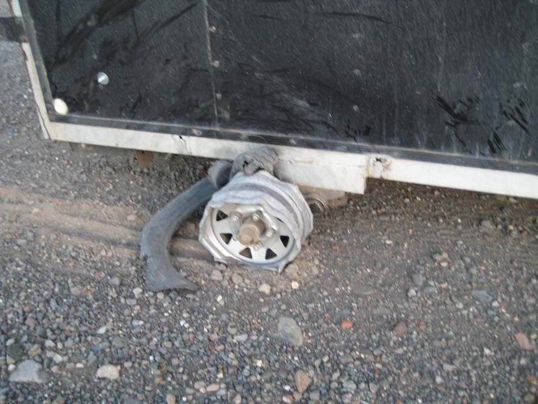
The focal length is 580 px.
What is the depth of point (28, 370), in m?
2.242
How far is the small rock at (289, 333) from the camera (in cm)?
244.9
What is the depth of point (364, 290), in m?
2.635
